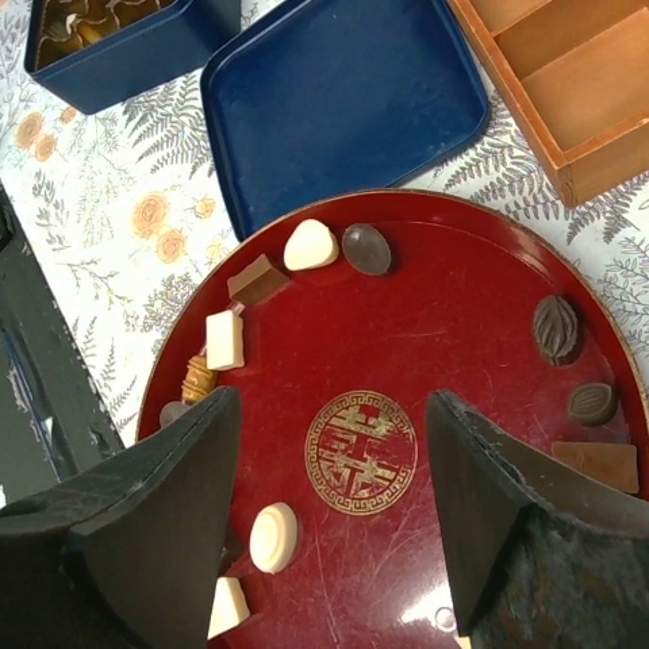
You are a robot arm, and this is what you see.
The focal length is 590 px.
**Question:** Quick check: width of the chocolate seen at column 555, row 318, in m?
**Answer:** 0.021

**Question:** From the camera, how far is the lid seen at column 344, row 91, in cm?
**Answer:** 40.3

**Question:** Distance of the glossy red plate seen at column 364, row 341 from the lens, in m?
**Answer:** 0.349

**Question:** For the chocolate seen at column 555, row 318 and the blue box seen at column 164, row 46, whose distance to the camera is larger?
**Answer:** blue box

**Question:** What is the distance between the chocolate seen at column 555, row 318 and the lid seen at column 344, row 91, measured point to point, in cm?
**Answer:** 22.2

